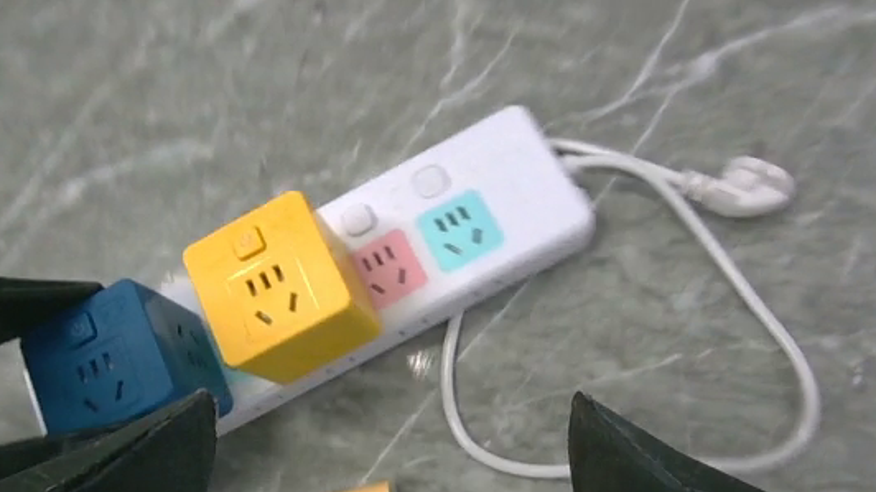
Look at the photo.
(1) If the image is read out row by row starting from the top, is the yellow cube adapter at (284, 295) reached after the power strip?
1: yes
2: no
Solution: 1
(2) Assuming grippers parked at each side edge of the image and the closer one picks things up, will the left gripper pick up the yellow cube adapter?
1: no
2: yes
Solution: 2
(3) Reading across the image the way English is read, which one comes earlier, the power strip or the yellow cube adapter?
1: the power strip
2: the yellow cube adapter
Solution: 2
